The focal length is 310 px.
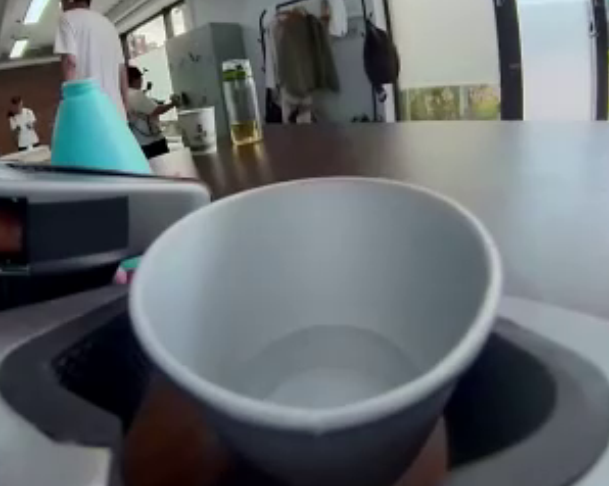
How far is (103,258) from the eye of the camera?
0.10 m

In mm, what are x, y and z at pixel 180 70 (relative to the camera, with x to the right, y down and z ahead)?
(-1405, -1863, 2881)

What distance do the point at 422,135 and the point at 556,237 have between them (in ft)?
1.12

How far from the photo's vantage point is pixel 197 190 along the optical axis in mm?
123

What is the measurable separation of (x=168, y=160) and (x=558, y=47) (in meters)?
2.67

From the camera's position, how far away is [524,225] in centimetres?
20.0

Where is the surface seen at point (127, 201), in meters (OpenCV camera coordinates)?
(-0.063, -0.012, 0.100)

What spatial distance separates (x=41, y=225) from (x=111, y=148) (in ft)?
0.34

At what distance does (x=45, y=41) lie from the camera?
3799 millimetres

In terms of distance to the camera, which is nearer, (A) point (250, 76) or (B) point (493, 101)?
(A) point (250, 76)

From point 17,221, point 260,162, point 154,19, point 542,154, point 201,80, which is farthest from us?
point 154,19

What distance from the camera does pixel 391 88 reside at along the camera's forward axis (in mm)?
2349

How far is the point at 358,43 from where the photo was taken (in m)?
2.08

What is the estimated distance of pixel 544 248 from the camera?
0.17 m

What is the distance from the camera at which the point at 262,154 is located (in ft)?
1.64

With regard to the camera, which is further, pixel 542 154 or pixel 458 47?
pixel 458 47

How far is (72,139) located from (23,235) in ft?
0.35

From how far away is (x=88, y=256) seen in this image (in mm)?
94

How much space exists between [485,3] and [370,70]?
111.4 centimetres

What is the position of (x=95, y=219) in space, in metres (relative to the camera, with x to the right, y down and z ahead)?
(-0.070, -0.004, 0.092)

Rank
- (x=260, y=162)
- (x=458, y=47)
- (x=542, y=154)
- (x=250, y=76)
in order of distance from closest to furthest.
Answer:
(x=542, y=154) < (x=260, y=162) < (x=250, y=76) < (x=458, y=47)

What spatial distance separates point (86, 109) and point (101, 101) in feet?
0.04

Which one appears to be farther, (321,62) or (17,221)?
(321,62)
